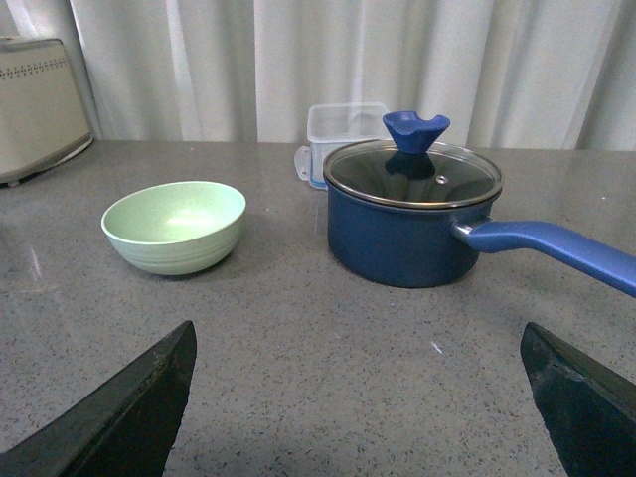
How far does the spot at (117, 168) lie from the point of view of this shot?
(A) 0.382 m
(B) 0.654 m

B

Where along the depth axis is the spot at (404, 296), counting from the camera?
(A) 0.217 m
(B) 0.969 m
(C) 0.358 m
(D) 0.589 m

C

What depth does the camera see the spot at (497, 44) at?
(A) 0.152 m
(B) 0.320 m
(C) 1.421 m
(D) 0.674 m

D

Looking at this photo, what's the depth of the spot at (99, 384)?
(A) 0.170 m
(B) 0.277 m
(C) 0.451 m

B

